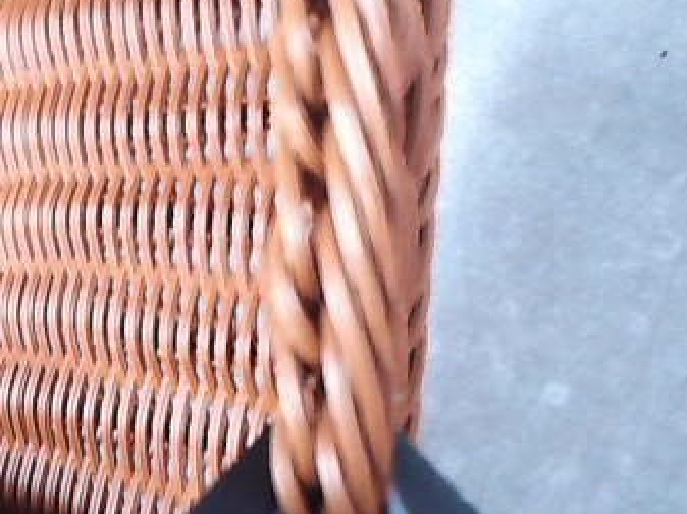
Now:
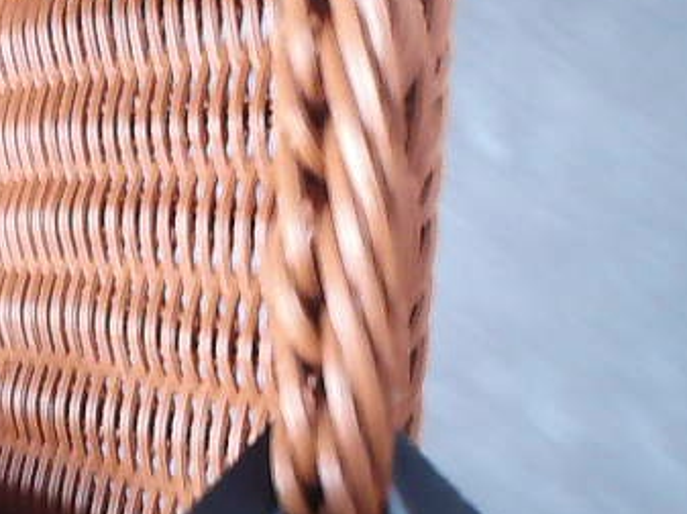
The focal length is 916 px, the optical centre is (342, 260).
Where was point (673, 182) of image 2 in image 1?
[535, 181]
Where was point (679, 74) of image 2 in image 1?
[544, 104]
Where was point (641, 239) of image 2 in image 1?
[509, 221]
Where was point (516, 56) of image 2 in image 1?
hidden
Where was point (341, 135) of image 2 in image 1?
moved
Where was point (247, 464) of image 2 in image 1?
on the gripper
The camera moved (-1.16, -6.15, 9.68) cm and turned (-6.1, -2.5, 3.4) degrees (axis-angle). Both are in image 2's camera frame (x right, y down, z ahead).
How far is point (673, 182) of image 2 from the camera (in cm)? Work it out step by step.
Same point in image 1: (535, 181)
Lens distortion: small
With the camera's turn undone = (535, 181) rotated by (6.1, 2.5, -3.4) degrees = (572, 67)
Disparity in y = 67 − 182 = -115 px
Pixels from centre = 67 − 260 = -193 px
Depth = (focal length × move down − pixels from centre × move ahead) ÷ disparity = (916 × (-6.15) − (-193) × 9.68) ÷ (-115) = (-5633.4 − (-1868.24)) ÷ (-115) = -3765.16 ÷ (-115) = 32.7 cm
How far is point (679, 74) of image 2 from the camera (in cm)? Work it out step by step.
Same point in image 1: (544, 104)
Lens distortion: small
With the camera's turn undone = (544, 104) rotated by (6.1, 2.5, -3.4) degrees = (579, -14)
Disparity in x = 579 − 679 = -100 px
Pixels from centre = 579 − 342 = 237 px
Depth = (focal length × move right − pixels from centre × move ahead) ÷ disparity = (916 × (-1.16) − 237 × 9.68) ÷ (-100) = (-1062.56 − 2294.16) ÷ (-100) = -3356.72 ÷ (-100) = 33.6 cm
